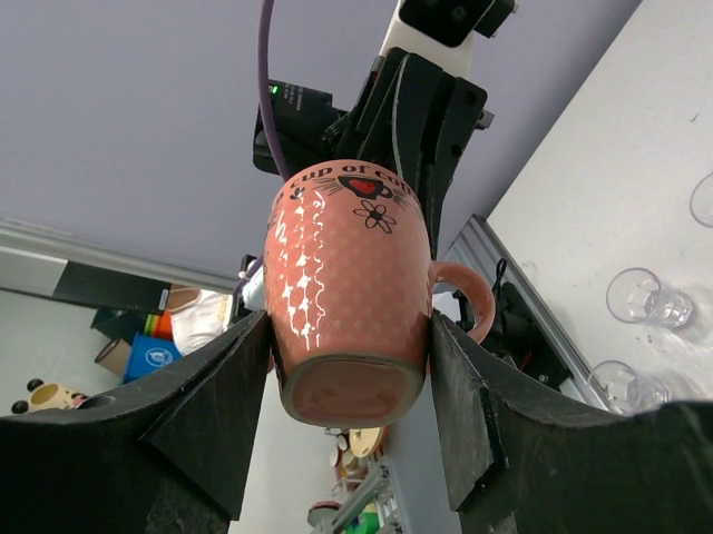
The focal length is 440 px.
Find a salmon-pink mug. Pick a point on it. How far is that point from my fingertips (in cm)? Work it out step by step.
Where the fingertips would meet: pixel (349, 319), depth ≈ 14.9 cm
Salmon-pink mug: pixel (352, 275), depth ≈ 14.0 cm
Ahead = object depth − fingertip depth = 14.0 − 14.9 = -0.9 cm
Right of the fingertips ≈ 0.1 cm
Down from the fingertips ≈ -1.5 cm
Total distance = √(ahead² + right² + down²) = √((-0.9)² + 0.1² + (-1.5)²) = 1.8 cm
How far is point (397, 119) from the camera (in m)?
0.23
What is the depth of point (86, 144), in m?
0.67
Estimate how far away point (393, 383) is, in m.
0.14
